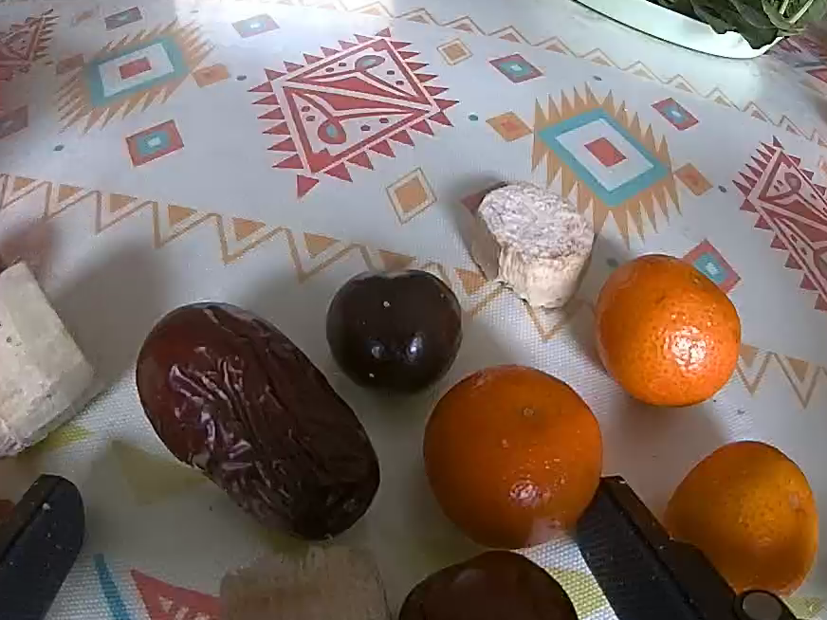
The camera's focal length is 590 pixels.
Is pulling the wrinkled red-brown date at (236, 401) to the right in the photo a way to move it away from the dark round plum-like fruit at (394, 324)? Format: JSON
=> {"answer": "no"}
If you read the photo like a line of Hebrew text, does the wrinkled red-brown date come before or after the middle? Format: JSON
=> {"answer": "after"}
